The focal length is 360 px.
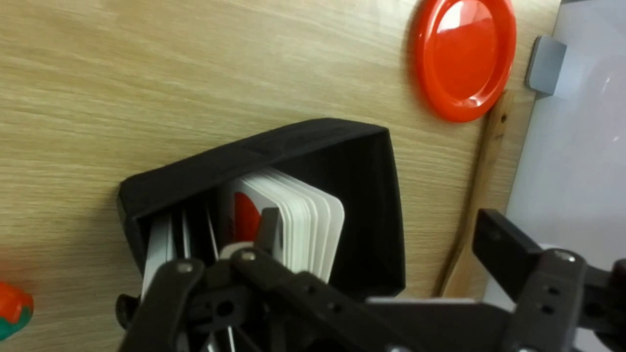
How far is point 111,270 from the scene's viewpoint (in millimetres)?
232

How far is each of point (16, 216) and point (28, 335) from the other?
0.076 m

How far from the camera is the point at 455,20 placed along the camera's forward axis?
32.8cm

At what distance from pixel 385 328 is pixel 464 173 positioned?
35.3 centimetres

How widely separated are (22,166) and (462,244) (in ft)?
1.323

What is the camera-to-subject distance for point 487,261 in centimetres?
15.0

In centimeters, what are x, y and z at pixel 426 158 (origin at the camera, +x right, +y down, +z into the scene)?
(11.3, -1.9, 35.5)

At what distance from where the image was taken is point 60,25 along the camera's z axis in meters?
0.190

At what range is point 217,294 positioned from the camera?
0.110 m

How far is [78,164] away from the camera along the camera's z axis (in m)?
0.209

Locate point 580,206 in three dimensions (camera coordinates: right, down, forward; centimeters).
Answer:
(30.3, 3.2, 40.8)

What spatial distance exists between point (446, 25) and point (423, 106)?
74 millimetres

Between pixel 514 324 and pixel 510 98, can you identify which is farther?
pixel 510 98

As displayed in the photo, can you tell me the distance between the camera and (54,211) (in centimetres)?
20.8

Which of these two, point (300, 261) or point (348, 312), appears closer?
point (348, 312)

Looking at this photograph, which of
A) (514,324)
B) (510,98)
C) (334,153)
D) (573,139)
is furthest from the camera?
(573,139)

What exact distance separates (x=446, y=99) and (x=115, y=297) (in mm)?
317

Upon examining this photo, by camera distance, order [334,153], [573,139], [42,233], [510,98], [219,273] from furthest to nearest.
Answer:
1. [573,139]
2. [510,98]
3. [334,153]
4. [42,233]
5. [219,273]

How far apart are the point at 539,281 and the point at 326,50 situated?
0.726ft

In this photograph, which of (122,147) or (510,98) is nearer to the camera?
(122,147)

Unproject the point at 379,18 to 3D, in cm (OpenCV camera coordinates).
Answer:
(5.3, -12.8, 28.9)

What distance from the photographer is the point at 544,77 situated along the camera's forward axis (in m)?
0.418

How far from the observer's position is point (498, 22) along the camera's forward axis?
35.4cm
